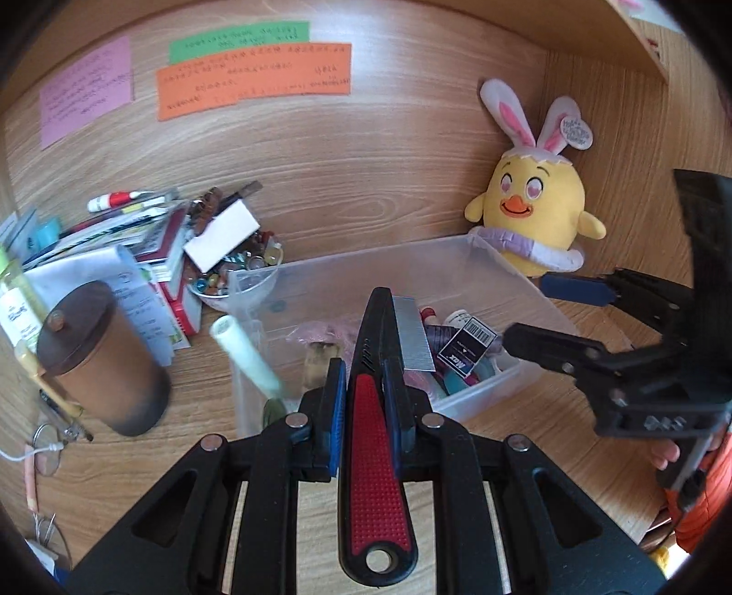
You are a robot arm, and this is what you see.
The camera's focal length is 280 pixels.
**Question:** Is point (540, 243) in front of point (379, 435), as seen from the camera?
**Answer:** nope

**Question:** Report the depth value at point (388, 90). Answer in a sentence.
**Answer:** I'd estimate 26.2 centimeters.

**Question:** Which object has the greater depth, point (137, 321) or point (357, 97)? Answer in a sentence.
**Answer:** Point (357, 97) is deeper.

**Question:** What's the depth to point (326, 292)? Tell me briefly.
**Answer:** Depth: 27.0 centimeters.

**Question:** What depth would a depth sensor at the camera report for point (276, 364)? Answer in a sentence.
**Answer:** The camera is 24.6 centimeters from point (276, 364).

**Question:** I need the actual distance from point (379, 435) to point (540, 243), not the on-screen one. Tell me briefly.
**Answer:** Just about 30.2 centimeters.

